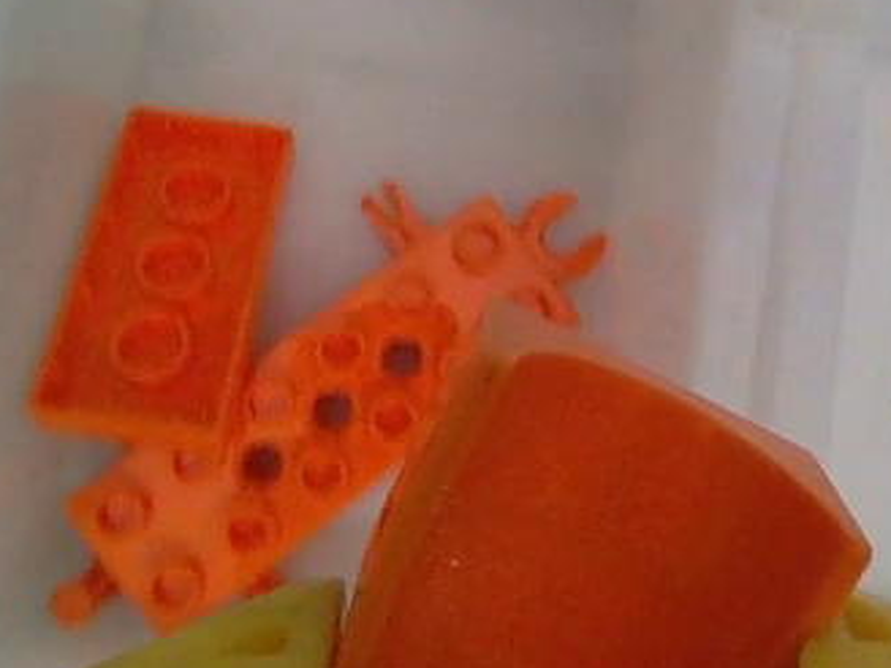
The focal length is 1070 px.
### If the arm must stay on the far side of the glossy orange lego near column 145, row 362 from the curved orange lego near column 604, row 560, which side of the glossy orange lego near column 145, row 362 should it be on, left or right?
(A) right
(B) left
B

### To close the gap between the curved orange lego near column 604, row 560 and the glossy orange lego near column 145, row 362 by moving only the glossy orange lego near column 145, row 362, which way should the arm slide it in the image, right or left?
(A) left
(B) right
B

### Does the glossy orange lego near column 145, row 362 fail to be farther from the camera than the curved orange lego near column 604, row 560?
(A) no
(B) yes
A

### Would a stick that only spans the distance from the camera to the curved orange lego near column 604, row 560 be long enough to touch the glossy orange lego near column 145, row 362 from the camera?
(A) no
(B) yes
A

